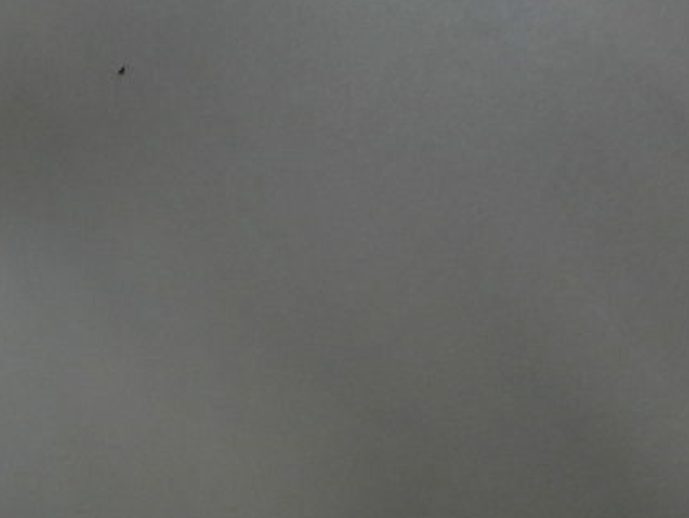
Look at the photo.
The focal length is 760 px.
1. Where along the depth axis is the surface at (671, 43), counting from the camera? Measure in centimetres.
~24.2 centimetres.
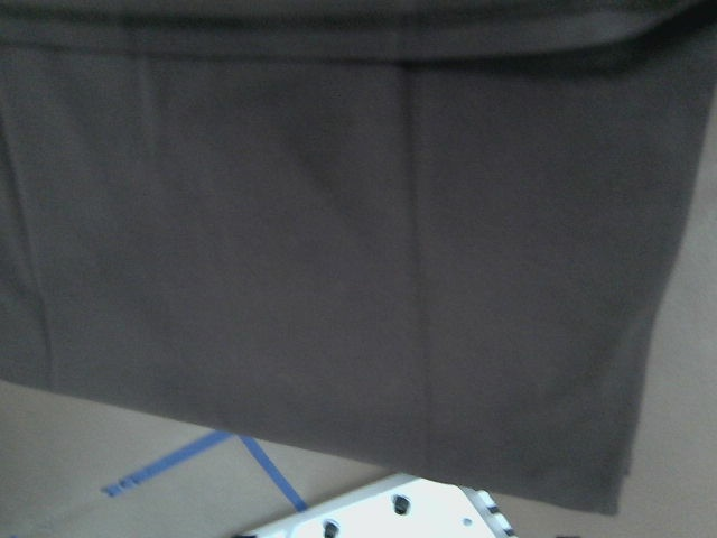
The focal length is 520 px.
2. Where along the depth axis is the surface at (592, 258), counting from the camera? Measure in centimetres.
~26.6 centimetres.
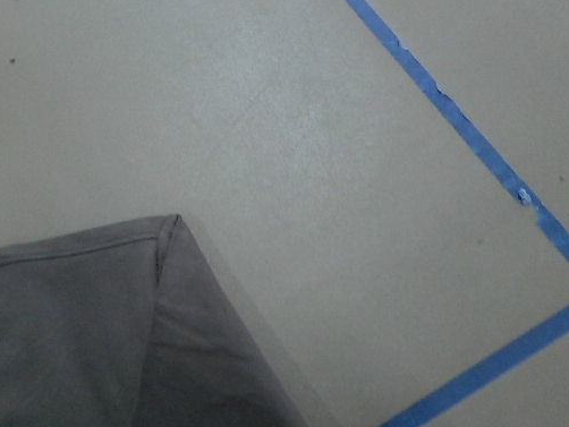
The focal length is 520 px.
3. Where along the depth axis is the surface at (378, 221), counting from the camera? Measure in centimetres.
~28.6 centimetres.
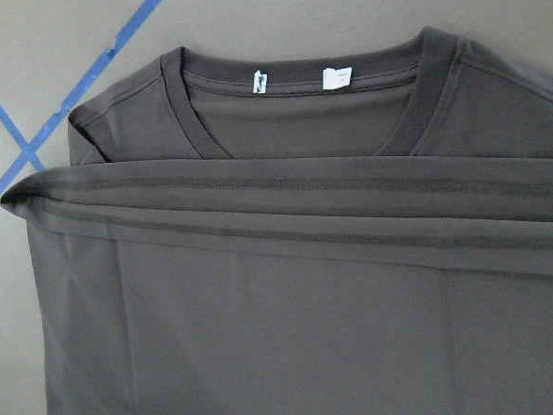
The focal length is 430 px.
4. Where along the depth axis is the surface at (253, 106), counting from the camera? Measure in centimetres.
~30.6 centimetres.
